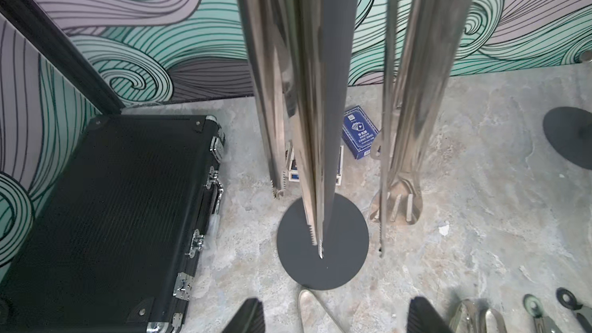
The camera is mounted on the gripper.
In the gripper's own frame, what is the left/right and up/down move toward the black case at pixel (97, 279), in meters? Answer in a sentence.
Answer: The in-plane displacement from the gripper axis to the black case at pixel (97, 279) amounts to 0.297 meters to the left and 0.196 meters down.
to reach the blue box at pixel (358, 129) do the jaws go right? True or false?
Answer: True
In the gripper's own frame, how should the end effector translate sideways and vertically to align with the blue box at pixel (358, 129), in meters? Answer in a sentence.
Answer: Aligning the claw with the blue box at pixel (358, 129) in the tool frame takes 0.047 meters to the right and 0.104 meters down.
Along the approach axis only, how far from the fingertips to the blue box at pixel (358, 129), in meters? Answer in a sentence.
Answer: The approach-axis offset between the TCP and the blue box at pixel (358, 129) is 0.409 meters.
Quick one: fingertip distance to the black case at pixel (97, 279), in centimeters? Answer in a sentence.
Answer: The black case at pixel (97, 279) is located 39.5 centimeters from the end effector's fingertips.
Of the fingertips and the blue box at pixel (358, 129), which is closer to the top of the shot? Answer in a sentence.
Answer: The blue box at pixel (358, 129) is nearer the top of the shot than the fingertips.
